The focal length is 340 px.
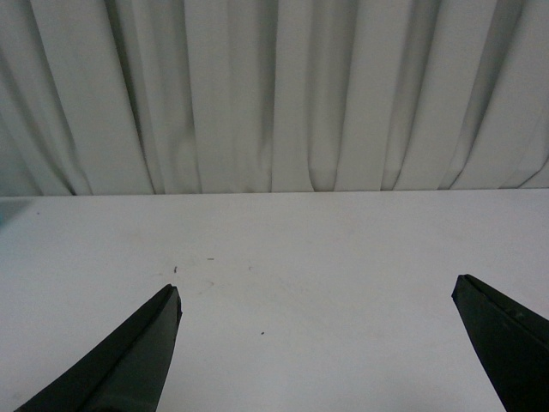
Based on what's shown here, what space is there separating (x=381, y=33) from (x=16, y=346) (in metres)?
0.63

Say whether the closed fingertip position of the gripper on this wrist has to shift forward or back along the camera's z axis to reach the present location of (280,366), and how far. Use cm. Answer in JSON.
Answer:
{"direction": "forward", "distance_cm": 26.3}

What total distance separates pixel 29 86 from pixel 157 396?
637 mm

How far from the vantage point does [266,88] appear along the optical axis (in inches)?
22.03

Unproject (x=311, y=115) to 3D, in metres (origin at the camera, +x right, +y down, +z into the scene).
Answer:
(0.063, -0.162, 0.585)

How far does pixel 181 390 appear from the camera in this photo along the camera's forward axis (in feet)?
1.11

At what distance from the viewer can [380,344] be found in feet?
1.27

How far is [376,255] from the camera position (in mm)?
531

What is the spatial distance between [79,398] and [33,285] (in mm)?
519

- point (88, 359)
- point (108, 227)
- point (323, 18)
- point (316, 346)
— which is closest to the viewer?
point (88, 359)

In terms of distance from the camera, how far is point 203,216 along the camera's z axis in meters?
0.64

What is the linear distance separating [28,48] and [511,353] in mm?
668

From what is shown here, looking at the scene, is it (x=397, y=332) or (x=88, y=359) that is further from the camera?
(x=397, y=332)

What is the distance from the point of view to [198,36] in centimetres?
49.8

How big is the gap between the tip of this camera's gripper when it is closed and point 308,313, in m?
0.35

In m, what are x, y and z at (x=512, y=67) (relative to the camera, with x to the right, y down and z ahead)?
(0.373, -0.224, 0.530)

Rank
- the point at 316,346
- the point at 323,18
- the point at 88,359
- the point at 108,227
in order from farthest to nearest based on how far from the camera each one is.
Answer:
the point at 108,227 > the point at 323,18 > the point at 316,346 > the point at 88,359

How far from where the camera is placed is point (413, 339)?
39.1 cm

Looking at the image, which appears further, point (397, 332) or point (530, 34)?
point (530, 34)

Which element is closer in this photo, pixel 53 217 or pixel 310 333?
pixel 310 333

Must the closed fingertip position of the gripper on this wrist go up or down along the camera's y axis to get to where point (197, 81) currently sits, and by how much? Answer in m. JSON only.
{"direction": "up", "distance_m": 0.224}

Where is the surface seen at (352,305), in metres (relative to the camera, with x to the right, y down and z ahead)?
(0.100, 0.122, 0.438)

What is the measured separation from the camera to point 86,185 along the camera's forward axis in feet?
2.12

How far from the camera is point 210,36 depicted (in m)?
0.50

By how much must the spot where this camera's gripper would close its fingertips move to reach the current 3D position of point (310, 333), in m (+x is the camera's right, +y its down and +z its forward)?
(0.034, 0.122, 0.301)

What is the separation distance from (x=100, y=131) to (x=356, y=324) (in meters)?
0.51

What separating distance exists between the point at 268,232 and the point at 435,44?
1.289 feet
